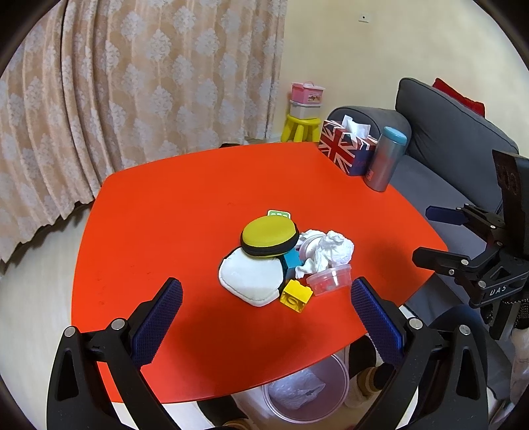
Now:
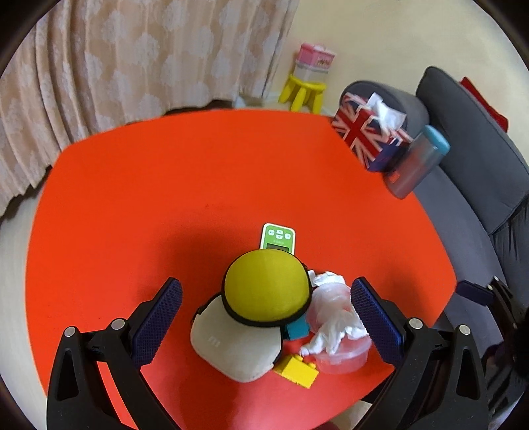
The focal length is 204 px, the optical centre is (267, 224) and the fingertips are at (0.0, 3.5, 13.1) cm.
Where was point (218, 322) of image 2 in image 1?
[238, 262]
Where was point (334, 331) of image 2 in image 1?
[318, 256]
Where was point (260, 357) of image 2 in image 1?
[269, 281]
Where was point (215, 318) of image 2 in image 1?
[236, 260]
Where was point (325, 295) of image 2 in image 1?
[311, 239]
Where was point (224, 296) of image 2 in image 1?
[242, 243]
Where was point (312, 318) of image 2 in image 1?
[303, 254]
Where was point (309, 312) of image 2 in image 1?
[300, 251]
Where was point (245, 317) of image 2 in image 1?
[255, 245]
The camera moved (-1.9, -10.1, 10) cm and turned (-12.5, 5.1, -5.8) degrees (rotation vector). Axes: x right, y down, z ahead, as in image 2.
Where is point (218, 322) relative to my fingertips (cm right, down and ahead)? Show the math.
Match in image 1: (238, 262)
Lens distortion: too large to triangulate
Depth ≈ 16.5 cm
Right of the camera ≈ -4.4 cm
Down from the camera ≈ 8.9 cm
Offset = (right, down, depth) - fingertips = (-4.4, 8.9, 16.5) - (0.0, 3.5, 13.1) = (-4.4, 5.4, 3.4) cm
Between the fingers? no
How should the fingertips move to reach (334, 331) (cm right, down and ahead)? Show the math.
Match in image 1: (318, 256)
Lens distortion: too large to triangulate
Depth ≈ 14.6 cm
Right of the camera ≈ 5.6 cm
Down from the camera ≈ 9.0 cm
Offset = (right, down, depth) - fingertips = (5.6, 9.0, 14.6) - (0.0, 3.5, 13.1) = (5.6, 5.5, 1.5) cm
Between the fingers? no
